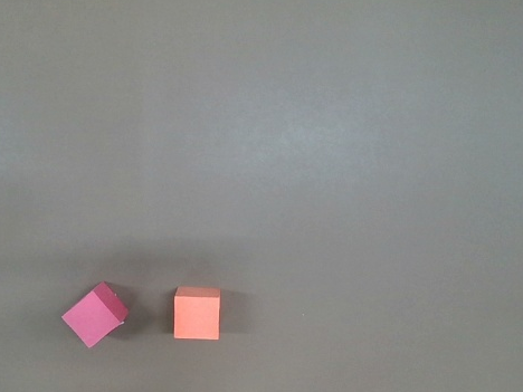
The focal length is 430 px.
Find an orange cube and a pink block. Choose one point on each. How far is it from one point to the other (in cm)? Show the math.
Orange cube: pixel (196, 303), depth ≈ 58.7 cm
Pink block: pixel (100, 312), depth ≈ 58.5 cm
Offset across the image ≈ 13.1 cm
Depth offset = 58.7 - 58.5 = 0.2 cm
Total distance = √(offset across the image² + depth offset²) = √(13.1² + 0.2²) = 13.1 cm
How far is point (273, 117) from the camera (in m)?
0.603
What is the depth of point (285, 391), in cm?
67.0
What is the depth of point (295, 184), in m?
0.619
